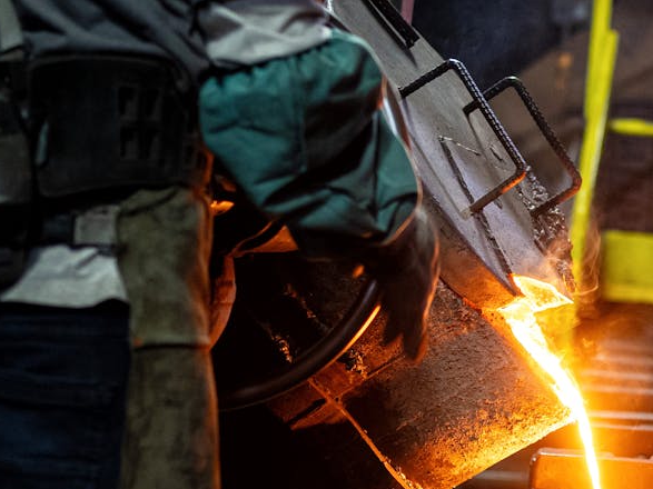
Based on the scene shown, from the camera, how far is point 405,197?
1.38 meters

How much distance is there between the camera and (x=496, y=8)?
7517 mm

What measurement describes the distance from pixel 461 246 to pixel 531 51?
5.91 meters

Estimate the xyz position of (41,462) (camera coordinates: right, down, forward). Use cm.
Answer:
(-32, 25, 126)

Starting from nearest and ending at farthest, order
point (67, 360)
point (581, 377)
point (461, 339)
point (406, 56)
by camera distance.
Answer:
point (67, 360)
point (461, 339)
point (406, 56)
point (581, 377)

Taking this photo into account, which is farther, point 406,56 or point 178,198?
point 406,56

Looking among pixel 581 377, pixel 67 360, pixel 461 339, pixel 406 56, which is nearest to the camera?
pixel 67 360

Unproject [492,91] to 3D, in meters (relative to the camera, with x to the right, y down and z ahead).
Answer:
(0.34, -0.31, 2.25)

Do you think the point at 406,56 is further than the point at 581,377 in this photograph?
No

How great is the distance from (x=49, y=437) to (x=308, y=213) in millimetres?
394

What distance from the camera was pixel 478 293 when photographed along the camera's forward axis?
5.87ft

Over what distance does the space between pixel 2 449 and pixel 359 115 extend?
562 millimetres

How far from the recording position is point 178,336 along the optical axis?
1265mm

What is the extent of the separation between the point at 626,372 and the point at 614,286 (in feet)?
4.69

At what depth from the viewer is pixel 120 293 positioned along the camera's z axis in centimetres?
128

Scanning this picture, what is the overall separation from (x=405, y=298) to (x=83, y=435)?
49 centimetres

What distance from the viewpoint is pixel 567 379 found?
2.00 metres

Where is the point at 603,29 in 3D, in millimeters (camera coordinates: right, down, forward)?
(1361, -1057, 5333)

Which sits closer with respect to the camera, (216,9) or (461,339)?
(216,9)

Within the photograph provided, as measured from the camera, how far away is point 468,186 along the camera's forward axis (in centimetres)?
195

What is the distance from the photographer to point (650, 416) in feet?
8.25

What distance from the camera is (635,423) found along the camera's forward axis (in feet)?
8.12

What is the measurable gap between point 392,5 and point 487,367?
2.46 ft
